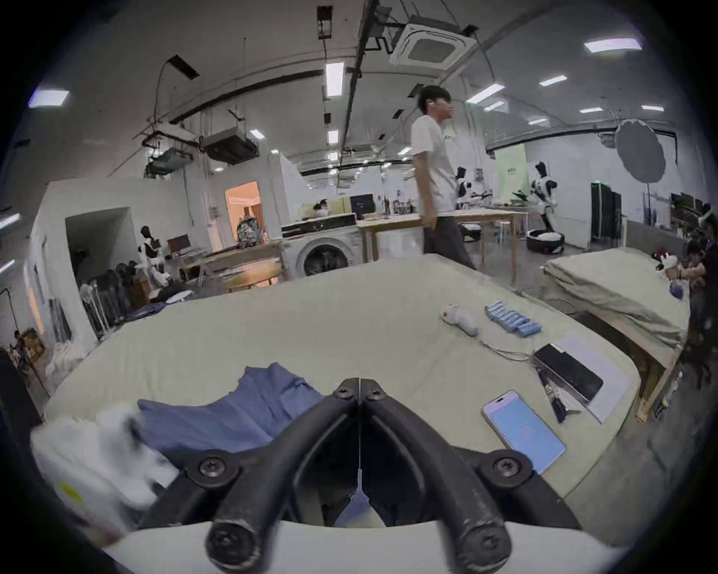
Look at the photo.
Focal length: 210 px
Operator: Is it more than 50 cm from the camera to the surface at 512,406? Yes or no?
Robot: No.
